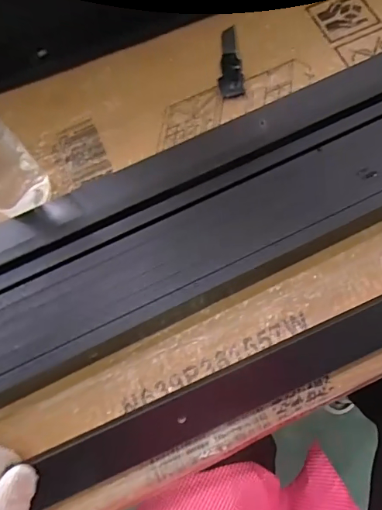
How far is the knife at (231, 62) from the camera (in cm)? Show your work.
Opposite edges: (223, 31), (233, 98)
True size parallel to the image plane ≈ 7.3 cm
Size in pixels = √((233 - 223)² + (98 - 31)²) = 68 px
Focal length ≈ 440 px
Depth = focal length · true size / size in pixels = 440 · 7.3 / 68 = 47.2 cm
